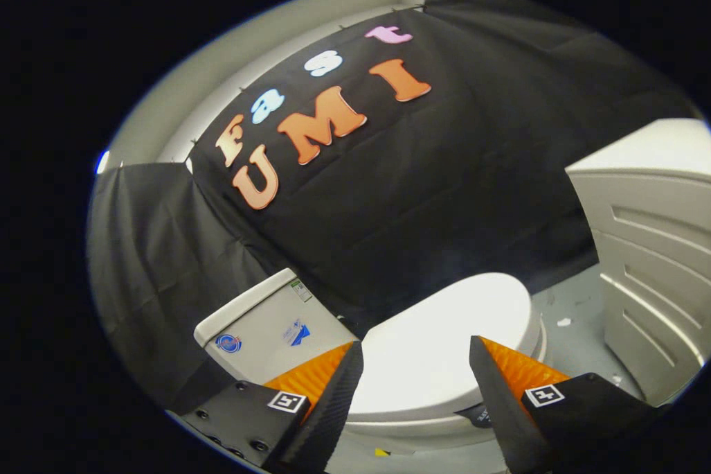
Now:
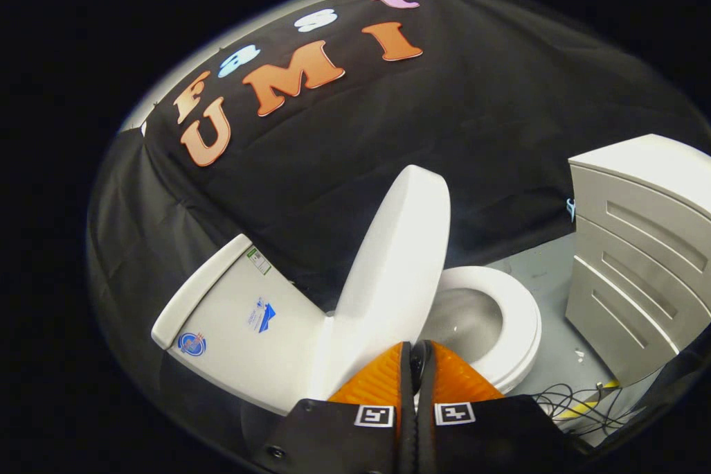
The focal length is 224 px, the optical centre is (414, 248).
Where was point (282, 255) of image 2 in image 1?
[332, 292]
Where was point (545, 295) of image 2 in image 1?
[587, 321]
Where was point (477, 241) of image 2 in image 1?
[521, 274]
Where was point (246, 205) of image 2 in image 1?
[299, 245]
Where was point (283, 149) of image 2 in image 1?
[325, 195]
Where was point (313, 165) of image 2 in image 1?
[354, 209]
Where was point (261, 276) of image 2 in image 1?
[302, 303]
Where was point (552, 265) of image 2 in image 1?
[595, 290]
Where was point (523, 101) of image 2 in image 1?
[538, 122]
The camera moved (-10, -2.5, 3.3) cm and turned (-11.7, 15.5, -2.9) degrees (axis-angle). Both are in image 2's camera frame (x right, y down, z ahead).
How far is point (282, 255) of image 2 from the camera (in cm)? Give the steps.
In image 1: (332, 292)
Lens distortion: too large to triangulate
Depth ≈ 112.4 cm
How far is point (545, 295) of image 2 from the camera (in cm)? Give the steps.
In image 1: (587, 321)
Lens distortion: too large to triangulate
Depth ≈ 95.8 cm
